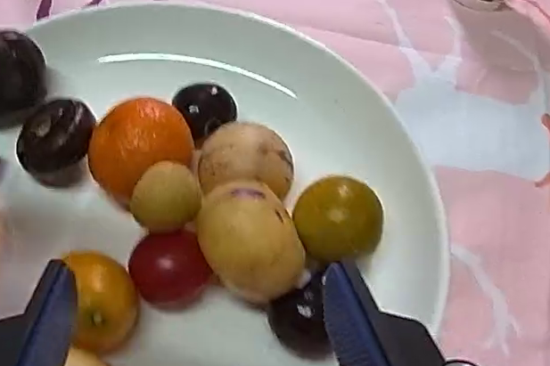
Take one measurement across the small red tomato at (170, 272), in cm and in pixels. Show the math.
Physical span ~ 3.1 cm
Edge pixels: (152, 234), (186, 304)
Apparent span = sqrt((186 - 152)**2 + (304 - 234)**2) = 78 px
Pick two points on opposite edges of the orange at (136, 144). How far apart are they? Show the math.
Physical span ~ 4.4 cm
Edge pixels: (91, 172), (182, 117)
Apparent span = sqrt((182 - 91)**2 + (172 - 117)**2) = 106 px
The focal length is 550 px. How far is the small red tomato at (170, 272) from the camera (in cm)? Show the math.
Distance = focal length * physical span / apparent span = 550 * 3.1 / 78 = 21.9 cm
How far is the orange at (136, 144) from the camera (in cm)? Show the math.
Distance = focal length * physical span / apparent span = 550 * 4.4 / 106 = 22.8 cm
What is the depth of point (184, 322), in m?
0.214
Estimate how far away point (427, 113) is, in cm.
28.5
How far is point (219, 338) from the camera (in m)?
0.209
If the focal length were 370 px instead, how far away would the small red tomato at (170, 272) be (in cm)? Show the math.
Distance = focal length * physical span / apparent span = 370 * 3.1 / 78 = 14.7 cm
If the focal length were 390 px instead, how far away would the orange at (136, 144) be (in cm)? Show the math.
Distance = focal length * physical span / apparent span = 390 * 4.4 / 106 = 16.2 cm
